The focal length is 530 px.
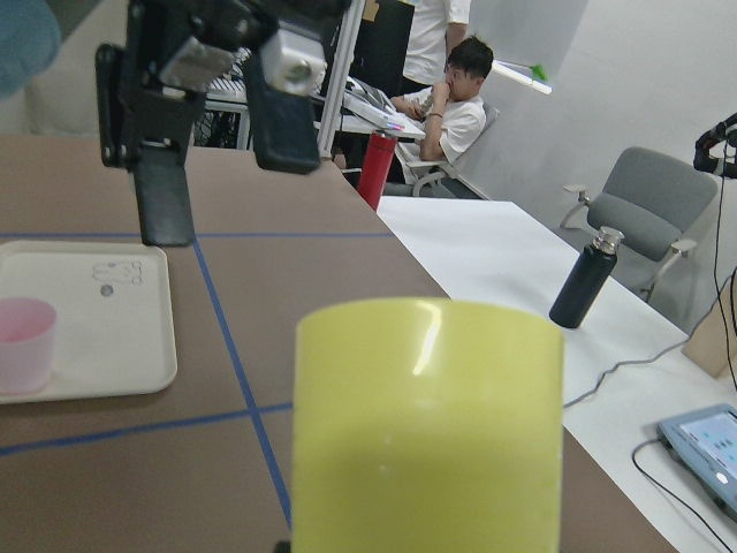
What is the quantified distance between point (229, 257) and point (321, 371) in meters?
0.784

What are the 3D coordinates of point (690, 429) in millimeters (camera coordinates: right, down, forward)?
(546, 263, 905)

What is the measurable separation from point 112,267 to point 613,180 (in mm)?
2418

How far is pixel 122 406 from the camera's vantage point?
575mm

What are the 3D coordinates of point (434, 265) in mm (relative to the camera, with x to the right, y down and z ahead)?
(150, -21, 1235)

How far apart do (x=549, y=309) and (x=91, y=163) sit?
1002mm

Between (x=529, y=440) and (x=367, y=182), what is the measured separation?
1.190 metres

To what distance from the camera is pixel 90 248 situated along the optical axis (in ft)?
2.595

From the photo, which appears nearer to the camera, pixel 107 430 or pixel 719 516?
pixel 107 430

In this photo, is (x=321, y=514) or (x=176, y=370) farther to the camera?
(x=176, y=370)

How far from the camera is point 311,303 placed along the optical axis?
819 millimetres

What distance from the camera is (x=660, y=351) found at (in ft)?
3.809

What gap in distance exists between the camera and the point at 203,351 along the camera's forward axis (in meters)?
0.674

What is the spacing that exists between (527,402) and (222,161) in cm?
116.9

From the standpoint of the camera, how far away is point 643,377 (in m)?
1.063

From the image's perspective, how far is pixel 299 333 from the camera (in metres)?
0.135

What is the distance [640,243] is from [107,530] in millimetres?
2463

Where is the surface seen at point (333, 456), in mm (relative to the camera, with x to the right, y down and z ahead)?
(-8, 40, 116)

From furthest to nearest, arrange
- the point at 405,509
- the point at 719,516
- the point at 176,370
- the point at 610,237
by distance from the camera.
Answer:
1. the point at 610,237
2. the point at 719,516
3. the point at 176,370
4. the point at 405,509

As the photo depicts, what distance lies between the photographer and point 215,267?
2.749ft

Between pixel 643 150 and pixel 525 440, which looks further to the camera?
pixel 643 150

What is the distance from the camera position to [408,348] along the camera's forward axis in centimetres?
11.4

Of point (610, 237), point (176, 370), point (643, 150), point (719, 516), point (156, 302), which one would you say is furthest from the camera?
point (643, 150)
